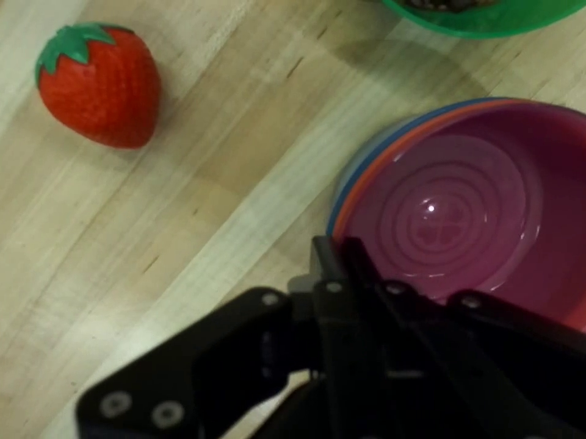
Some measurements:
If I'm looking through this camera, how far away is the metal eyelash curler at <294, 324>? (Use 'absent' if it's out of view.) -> absent
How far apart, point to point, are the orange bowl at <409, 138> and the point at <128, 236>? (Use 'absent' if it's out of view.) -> It comes to 14.1cm.
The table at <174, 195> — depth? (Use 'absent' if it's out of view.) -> About 21.6cm.
